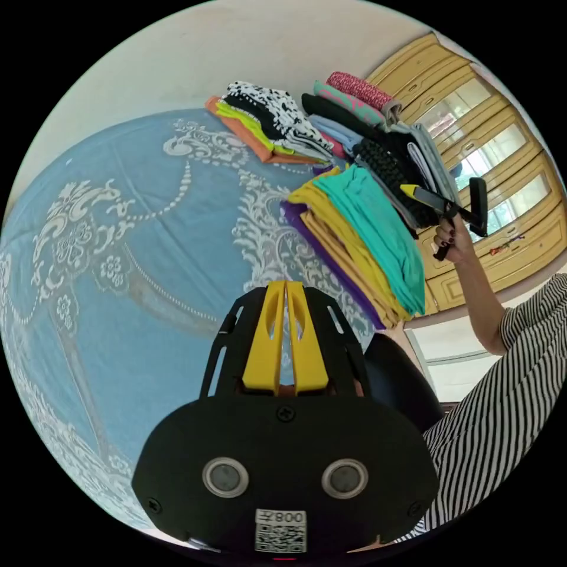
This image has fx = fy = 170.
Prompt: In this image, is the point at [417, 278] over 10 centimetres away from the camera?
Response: yes

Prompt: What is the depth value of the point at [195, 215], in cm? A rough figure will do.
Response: The camera sees the point at [195, 215] at a depth of 28 centimetres.

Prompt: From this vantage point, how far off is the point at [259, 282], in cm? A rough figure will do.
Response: Along the camera's viewing axis, the point at [259, 282] is 30 centimetres out.

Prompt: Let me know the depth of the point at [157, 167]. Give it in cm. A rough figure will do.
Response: Relative to the camera, the point at [157, 167] sits at a depth of 27 centimetres.

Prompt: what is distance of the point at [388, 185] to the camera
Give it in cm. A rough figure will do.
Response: In camera coordinates, the point at [388, 185] has a depth of 55 centimetres.

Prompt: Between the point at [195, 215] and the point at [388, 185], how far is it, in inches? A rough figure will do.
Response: The distance from the point at [388, 185] to the point at [195, 215] is 29 inches.

